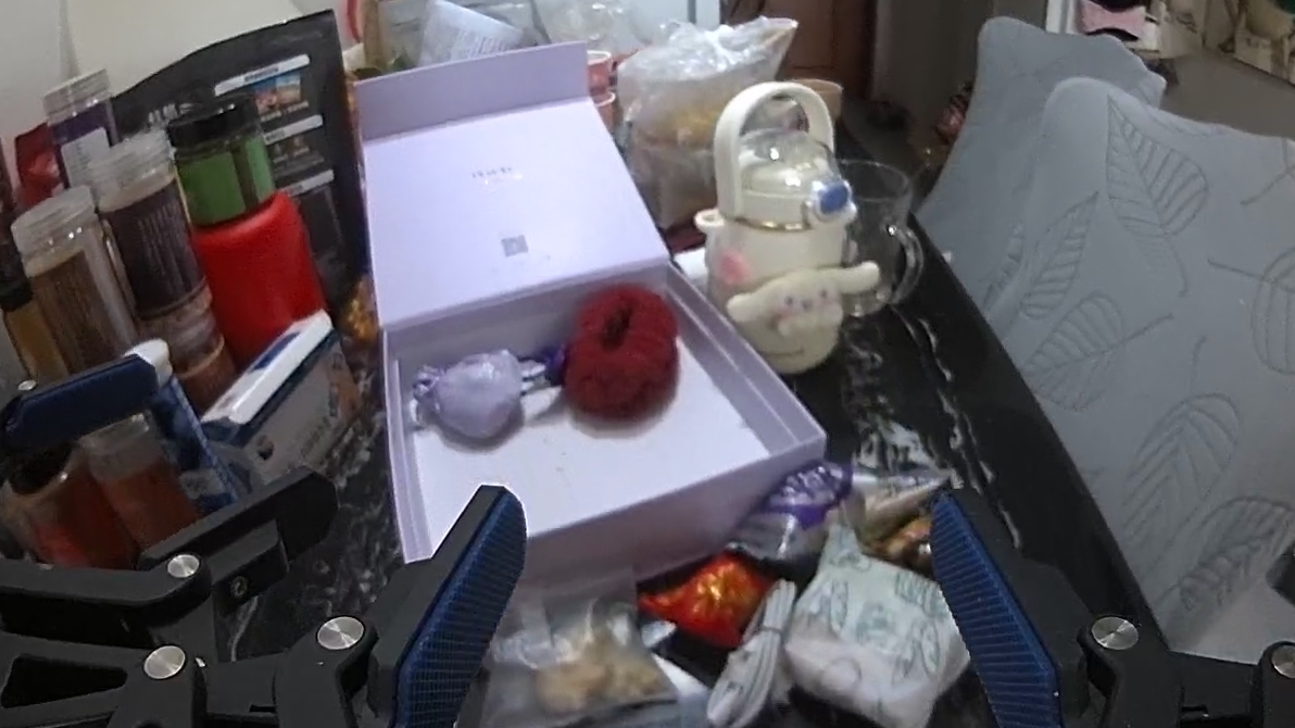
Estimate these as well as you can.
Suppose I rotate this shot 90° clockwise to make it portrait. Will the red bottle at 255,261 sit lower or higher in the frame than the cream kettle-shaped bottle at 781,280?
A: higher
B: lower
A: higher
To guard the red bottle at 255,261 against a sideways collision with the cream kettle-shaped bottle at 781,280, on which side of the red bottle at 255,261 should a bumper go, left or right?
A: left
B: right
B: right
